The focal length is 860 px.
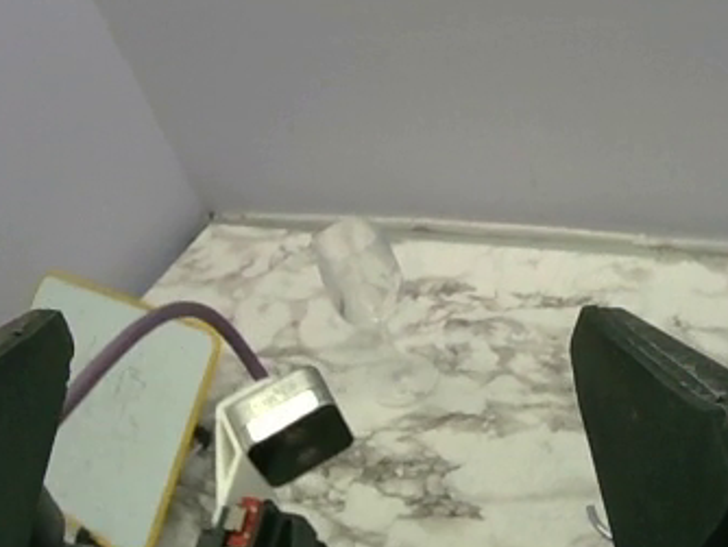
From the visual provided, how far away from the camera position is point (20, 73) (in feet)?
3.18

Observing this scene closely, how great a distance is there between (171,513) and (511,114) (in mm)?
509

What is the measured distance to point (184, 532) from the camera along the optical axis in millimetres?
779

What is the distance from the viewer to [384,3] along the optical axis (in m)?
0.85

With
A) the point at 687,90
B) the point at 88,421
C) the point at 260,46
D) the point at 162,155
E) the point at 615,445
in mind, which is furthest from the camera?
the point at 162,155

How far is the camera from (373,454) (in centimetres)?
78.0

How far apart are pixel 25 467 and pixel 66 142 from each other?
97.4cm

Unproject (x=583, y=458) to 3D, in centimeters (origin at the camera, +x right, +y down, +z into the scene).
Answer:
(17.8, 14.9, 70.7)

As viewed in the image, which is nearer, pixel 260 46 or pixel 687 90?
pixel 687 90

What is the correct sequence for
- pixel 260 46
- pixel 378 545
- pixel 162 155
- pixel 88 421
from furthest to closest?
1. pixel 162 155
2. pixel 260 46
3. pixel 88 421
4. pixel 378 545

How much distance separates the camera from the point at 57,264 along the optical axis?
103.9 centimetres

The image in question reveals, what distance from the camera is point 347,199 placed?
107.9cm

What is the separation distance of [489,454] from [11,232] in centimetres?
60.1

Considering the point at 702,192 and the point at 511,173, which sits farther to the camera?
the point at 511,173

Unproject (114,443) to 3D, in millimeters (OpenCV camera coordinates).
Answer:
(-228, 154, 792)

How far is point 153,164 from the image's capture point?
1151 millimetres

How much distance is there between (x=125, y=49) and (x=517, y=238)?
0.55 m

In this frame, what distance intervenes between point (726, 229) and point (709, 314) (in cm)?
11.5

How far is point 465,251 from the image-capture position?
96.2 centimetres

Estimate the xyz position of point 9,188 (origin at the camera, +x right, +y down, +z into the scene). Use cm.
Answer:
(-40.6, -9.8, 97.4)

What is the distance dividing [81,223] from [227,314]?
228mm

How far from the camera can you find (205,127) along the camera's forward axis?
43.74 inches

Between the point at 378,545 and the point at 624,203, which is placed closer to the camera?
the point at 378,545
